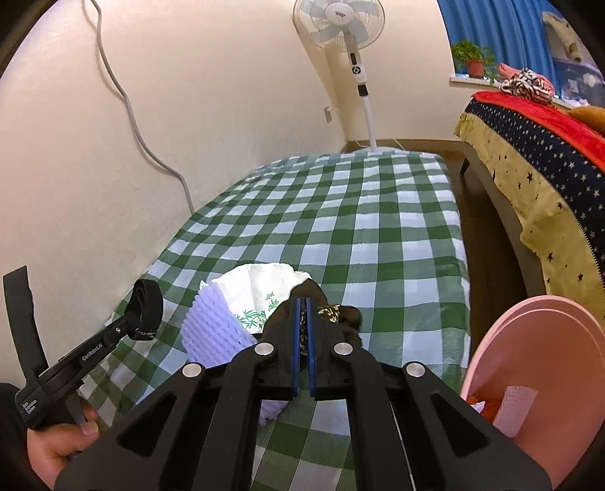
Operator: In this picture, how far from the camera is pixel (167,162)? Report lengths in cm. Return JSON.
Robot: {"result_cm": 37.4}
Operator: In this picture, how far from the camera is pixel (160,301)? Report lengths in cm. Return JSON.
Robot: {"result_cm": 19.9}
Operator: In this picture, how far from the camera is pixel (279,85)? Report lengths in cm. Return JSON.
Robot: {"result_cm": 68.9}
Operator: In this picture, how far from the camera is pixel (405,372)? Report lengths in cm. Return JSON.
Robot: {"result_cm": 6.3}
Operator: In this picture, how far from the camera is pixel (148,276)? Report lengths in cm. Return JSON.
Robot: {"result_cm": 30.1}
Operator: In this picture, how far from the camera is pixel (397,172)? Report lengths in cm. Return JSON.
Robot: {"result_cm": 38.0}
